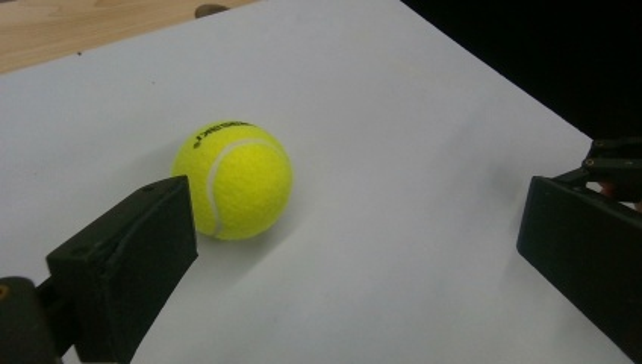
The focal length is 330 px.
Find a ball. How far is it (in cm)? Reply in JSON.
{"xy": [235, 180], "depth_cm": 16.0}
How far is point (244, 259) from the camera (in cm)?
20.1
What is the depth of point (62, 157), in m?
0.20
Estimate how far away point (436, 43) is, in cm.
42.4
